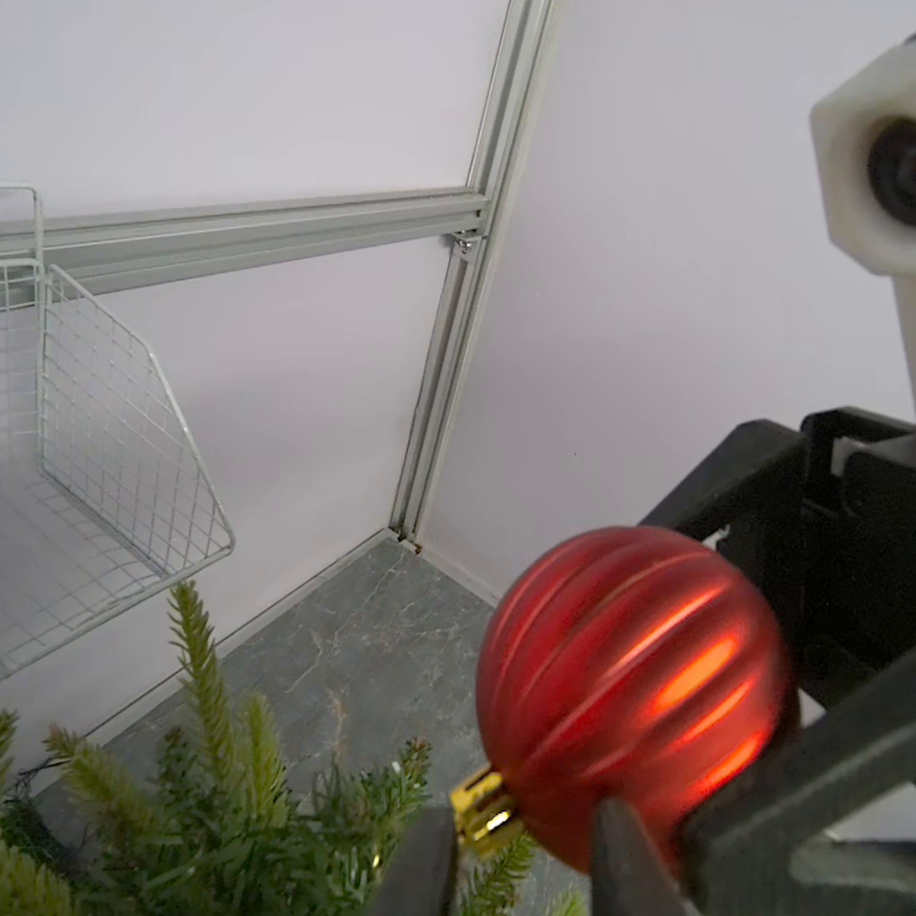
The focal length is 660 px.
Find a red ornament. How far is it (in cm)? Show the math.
Location: (634, 680)
Edge pixels: (478, 668), (772, 733)
Apparent size = √((772 − 478)² + (733 − 668)²) = 301 px
True size ≈ 4.6 cm
Distance = focal length × true size / apparent size = 660 × 4.6 / 301 = 10.1 cm
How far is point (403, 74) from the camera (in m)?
0.522
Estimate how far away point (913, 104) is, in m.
0.095
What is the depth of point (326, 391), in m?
0.633
